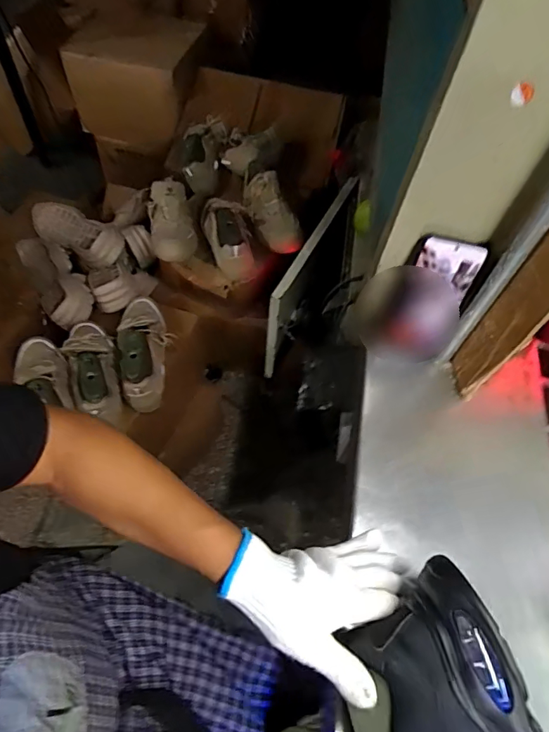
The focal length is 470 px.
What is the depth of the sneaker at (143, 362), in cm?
94.5
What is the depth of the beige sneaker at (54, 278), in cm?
107.2
